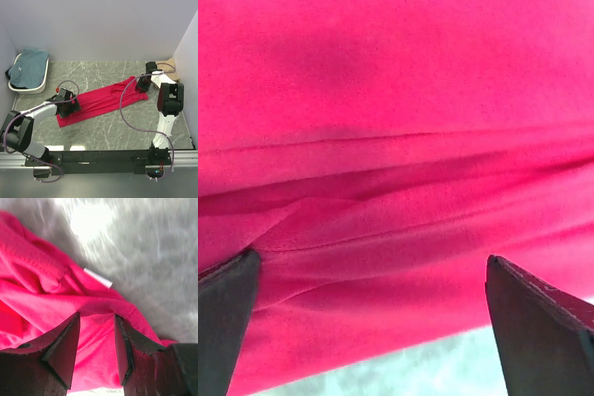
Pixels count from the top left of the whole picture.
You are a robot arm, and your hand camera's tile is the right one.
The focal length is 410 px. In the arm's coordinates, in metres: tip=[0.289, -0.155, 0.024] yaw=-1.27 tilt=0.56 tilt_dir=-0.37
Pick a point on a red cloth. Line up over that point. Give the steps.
Red cloth: pixel (386, 118)
Where the gripper would land: (356, 243)
Gap right in the picture ≈ 0.015 m
Gap up in the picture ≈ 0.048 m
Picture right, in the arm's axes = (cos(yaw), sin(yaw)) = (cos(-1.27), sin(-1.27)) = (0.296, -0.955)
Picture up, in the arm's axes = (-sin(yaw), cos(yaw)) = (0.955, 0.296)
Move = gap right × picture right + gap up × picture up = 0.015 × (0.296, -0.955) + 0.048 × (0.955, 0.296) = (0.050, 0.000) m
Goal = tip + move = (0.289, -0.155) + (0.050, 0.000) = (0.339, -0.155) m
Distance to move = √(0.050² + 0.000²) = 0.050 m
Lined up already (within 0.02 m)? 0.050 ≥ 0.02, so no
